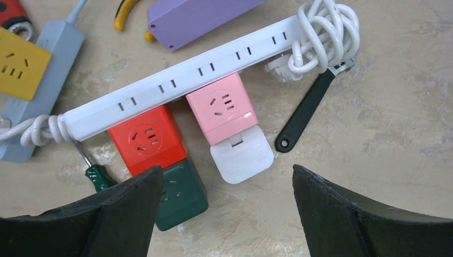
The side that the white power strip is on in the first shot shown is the left.
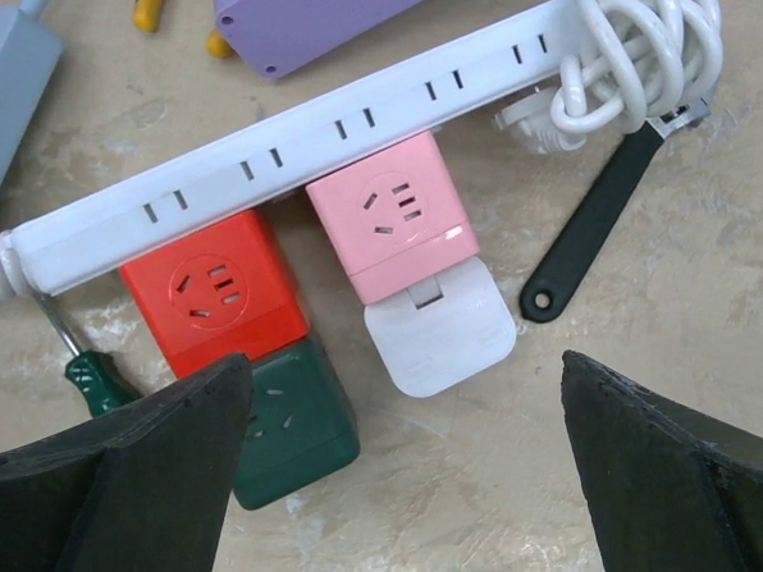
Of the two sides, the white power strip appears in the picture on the left.
